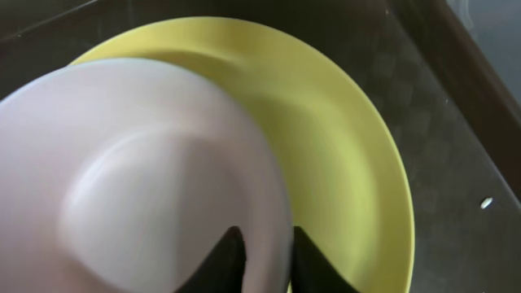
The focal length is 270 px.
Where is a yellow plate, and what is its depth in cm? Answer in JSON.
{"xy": [312, 110], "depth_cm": 13.2}
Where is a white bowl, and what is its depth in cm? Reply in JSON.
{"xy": [138, 166], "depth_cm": 11.4}
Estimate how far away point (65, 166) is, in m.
0.110
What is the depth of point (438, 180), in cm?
13.0
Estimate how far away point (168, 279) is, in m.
0.109
